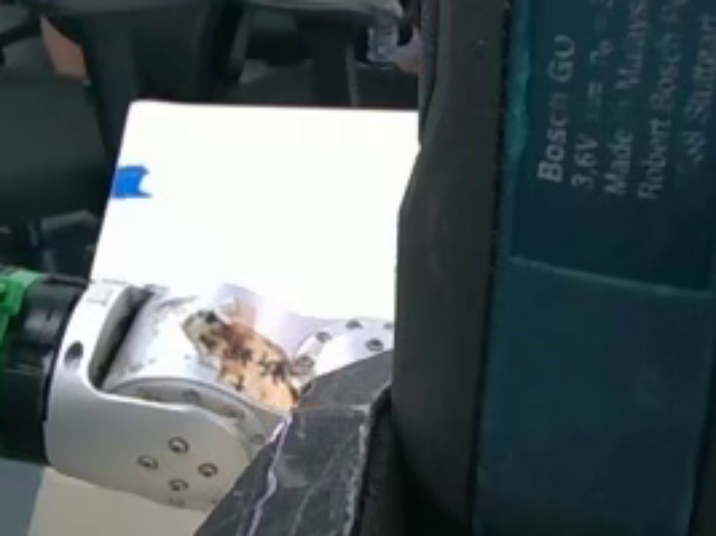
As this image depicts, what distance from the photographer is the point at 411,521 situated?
8.0cm

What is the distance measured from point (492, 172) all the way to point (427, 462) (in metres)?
0.022

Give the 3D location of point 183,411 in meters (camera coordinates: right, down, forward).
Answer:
(-0.046, 0.039, 0.298)

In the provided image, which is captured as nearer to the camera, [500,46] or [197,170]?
[500,46]

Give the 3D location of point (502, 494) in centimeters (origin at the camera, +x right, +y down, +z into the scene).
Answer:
(1.0, 1.5, 6.9)

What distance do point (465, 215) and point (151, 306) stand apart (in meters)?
0.262

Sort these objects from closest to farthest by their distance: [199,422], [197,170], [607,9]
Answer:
[607,9] < [199,422] < [197,170]

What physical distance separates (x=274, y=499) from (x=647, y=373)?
0.082 feet

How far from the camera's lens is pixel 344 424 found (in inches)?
3.03

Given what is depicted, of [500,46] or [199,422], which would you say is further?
[199,422]

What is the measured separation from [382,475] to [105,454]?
24.9cm

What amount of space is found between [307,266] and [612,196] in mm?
481

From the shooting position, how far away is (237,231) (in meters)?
0.572

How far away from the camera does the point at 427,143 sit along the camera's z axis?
0.067 meters

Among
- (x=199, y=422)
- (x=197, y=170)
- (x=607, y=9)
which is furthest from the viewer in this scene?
(x=197, y=170)

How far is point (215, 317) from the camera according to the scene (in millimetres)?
311

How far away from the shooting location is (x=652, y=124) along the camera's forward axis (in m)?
0.058

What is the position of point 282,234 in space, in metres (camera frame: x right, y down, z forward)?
(-0.037, -0.017, 0.572)

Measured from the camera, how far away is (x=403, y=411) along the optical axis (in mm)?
76

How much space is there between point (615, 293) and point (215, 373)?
0.247 meters

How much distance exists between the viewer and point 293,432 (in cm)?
7.6

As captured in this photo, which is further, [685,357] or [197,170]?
[197,170]

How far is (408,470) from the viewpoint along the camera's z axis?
77 millimetres
